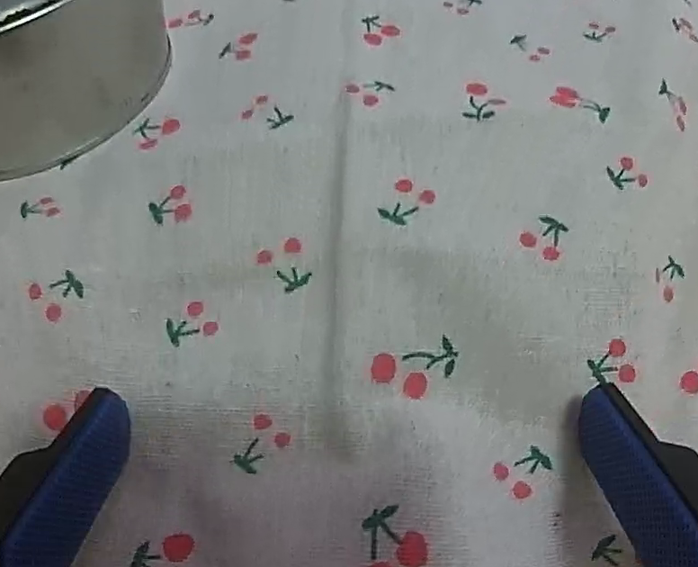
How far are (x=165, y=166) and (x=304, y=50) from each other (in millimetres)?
59

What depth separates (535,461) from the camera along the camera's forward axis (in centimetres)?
10.5

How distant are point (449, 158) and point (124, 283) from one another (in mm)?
85

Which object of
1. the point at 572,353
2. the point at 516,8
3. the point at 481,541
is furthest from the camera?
the point at 516,8

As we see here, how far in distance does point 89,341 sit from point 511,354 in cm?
9.4

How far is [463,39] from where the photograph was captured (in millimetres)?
162

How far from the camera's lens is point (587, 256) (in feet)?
0.40

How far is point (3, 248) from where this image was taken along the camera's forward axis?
0.413 feet

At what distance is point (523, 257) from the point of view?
12.2 centimetres

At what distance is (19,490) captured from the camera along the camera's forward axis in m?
0.07

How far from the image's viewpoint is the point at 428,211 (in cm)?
12.8

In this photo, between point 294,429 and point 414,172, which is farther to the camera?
point 414,172

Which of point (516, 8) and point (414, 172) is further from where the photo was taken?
point (516, 8)

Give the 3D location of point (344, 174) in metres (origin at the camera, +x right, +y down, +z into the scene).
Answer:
(-0.001, -0.027, 0.135)

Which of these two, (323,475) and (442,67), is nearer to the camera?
(323,475)

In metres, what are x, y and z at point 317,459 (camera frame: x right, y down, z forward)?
(-0.006, 0.034, 0.104)

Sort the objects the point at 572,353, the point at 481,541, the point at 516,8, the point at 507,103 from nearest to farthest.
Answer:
the point at 481,541, the point at 572,353, the point at 507,103, the point at 516,8

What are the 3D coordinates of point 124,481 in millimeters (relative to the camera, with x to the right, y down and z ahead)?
(-46, 41, 102)

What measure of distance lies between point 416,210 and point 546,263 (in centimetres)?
3.3

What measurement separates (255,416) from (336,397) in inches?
0.67

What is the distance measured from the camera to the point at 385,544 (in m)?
0.09

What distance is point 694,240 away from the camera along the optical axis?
5.00 inches

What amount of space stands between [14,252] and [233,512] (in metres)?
0.09
